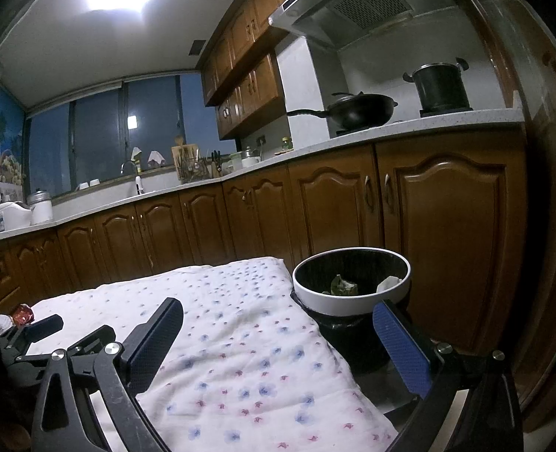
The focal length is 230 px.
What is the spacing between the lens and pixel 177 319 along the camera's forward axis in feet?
0.30

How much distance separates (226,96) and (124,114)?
3.782 ft

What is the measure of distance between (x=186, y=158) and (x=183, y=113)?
2.235ft

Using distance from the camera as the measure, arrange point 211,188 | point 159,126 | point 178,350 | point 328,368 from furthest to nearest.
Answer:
point 159,126 → point 211,188 → point 178,350 → point 328,368

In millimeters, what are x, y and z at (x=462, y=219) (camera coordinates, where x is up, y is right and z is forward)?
(21, 467, 440)

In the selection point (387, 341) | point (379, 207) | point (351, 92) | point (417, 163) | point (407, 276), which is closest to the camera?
point (387, 341)

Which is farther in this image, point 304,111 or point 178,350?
point 304,111

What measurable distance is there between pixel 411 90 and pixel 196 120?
2161 mm

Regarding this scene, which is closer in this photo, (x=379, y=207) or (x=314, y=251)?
(x=379, y=207)

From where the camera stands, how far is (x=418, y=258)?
0.58 m

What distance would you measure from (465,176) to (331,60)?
1.17 metres

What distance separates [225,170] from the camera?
2134mm

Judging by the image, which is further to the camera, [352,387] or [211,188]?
[211,188]

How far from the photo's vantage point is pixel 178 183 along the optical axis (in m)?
2.02

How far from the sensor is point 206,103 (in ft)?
7.00

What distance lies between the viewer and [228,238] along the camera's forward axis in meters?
1.83

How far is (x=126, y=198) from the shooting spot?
180.6 cm

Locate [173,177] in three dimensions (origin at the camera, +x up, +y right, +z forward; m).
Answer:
(0.475, -1.003, 1.998)

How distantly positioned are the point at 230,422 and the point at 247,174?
1312 mm

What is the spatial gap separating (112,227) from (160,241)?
39.6 centimetres

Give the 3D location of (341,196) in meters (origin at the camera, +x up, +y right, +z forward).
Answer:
(0.106, 0.225, 0.783)

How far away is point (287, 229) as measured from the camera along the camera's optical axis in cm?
113.1

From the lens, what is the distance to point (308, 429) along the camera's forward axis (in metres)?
0.13
